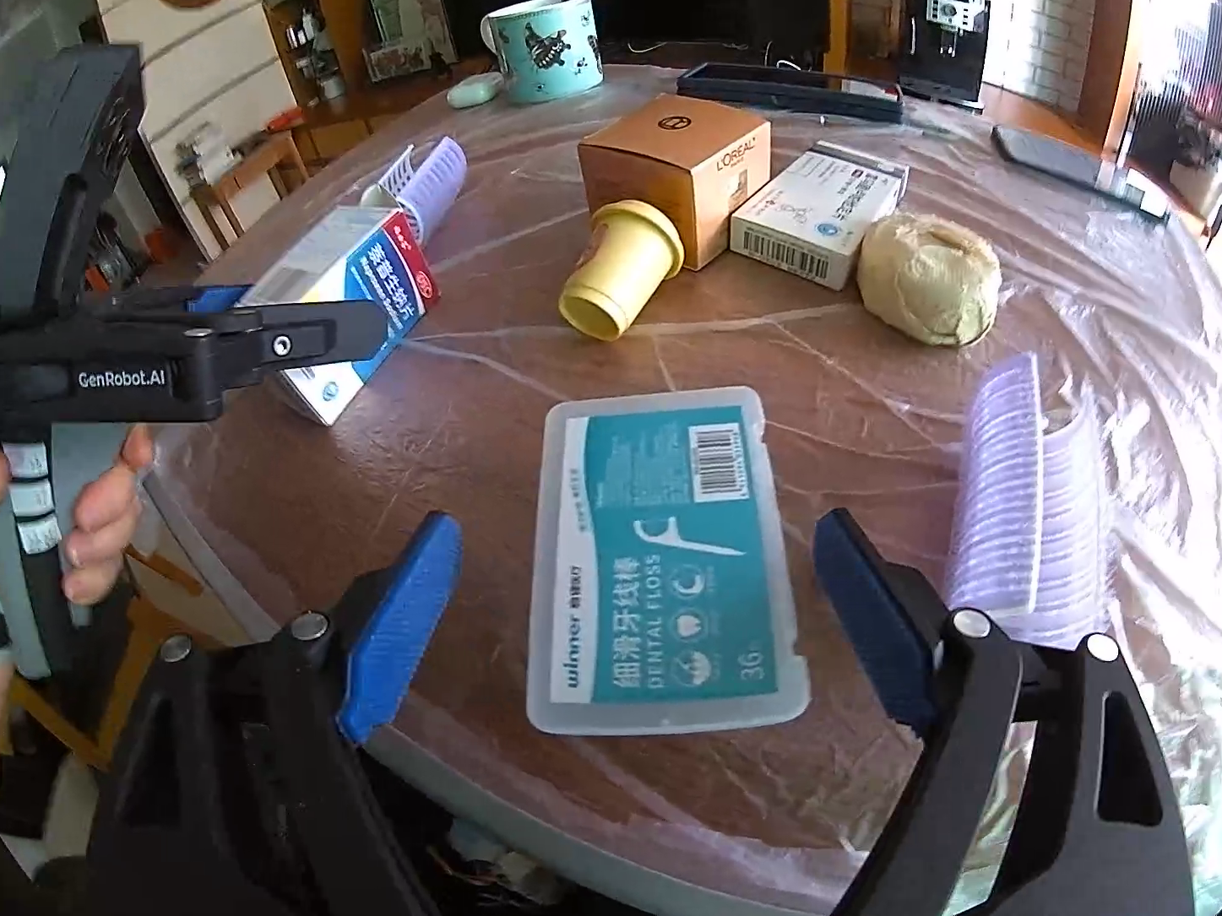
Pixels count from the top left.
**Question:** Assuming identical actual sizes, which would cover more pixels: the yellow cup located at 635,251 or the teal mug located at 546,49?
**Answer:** The yellow cup

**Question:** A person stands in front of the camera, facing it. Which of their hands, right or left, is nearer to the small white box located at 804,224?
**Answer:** Left

